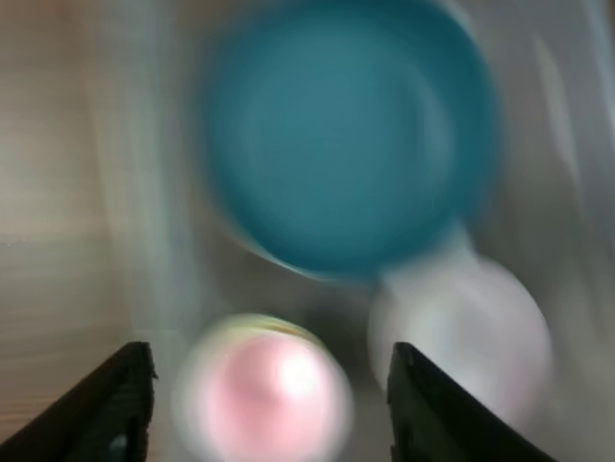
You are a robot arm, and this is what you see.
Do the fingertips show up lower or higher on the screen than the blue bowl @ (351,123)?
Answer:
lower
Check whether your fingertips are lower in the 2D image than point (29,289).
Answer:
yes
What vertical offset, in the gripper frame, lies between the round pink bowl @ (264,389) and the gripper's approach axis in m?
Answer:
0.131 meters down
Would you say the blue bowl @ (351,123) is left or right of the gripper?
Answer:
right
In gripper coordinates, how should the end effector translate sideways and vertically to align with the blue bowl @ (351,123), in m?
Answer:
0.058 meters right / 0.043 meters down
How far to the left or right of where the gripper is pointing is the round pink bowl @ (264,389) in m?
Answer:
0.005 meters left
